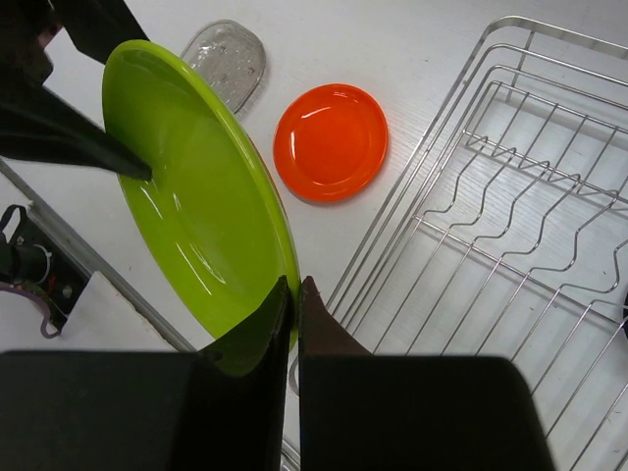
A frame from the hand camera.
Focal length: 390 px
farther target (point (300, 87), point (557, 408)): point (300, 87)
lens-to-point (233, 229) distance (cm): 19.5
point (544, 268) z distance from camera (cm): 40.1
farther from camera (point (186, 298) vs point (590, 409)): point (590, 409)
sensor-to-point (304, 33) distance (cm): 52.7
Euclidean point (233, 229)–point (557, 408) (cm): 38.8
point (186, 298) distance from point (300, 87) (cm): 38.5
